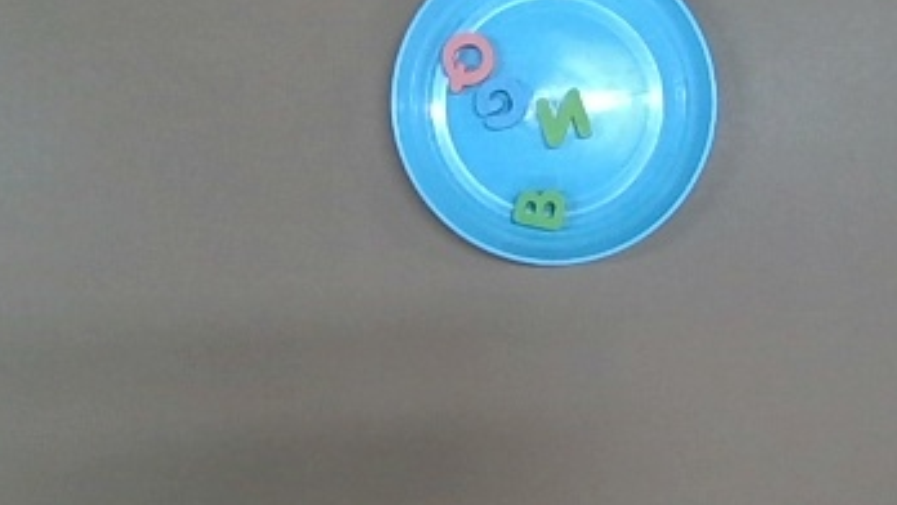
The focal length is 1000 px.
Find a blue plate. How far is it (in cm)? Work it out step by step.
Pixel: (552, 96)
Edges: (393, 103), (715, 103)
Apparent span = 715 - 393 = 322 px
Real span ≈ 19.7 cm
Depth = focal length * real span / apparent span = 1000 * 19.7 / 322 = 61.2 cm
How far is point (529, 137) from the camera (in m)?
0.626
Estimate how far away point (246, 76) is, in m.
0.631
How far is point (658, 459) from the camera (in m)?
0.638
